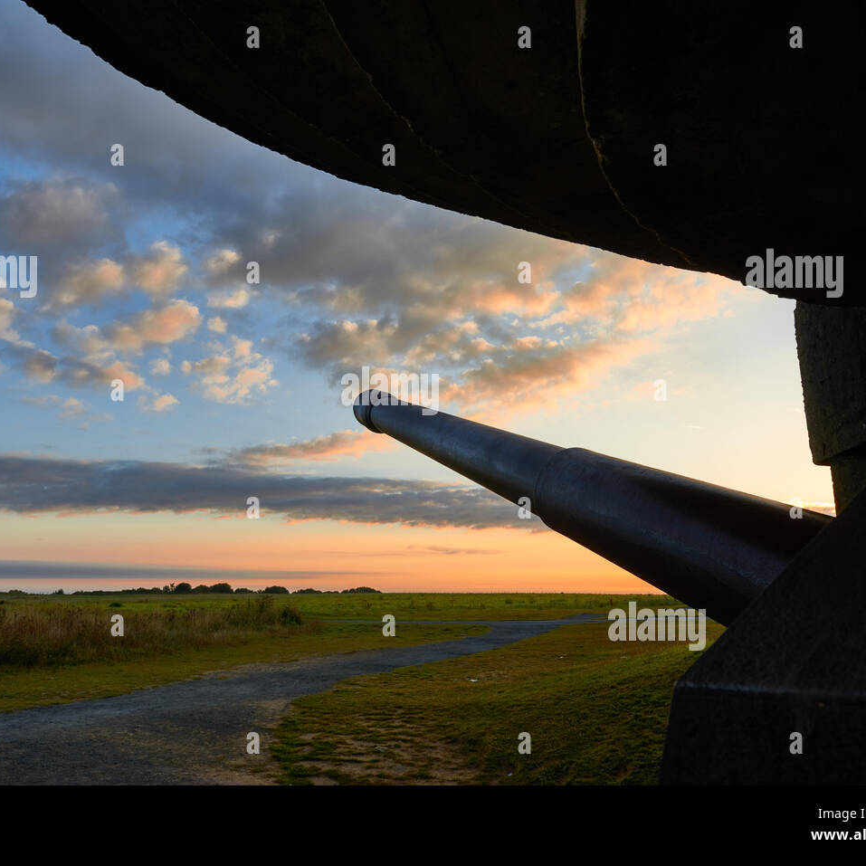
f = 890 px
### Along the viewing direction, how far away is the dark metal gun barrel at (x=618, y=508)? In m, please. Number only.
4.82

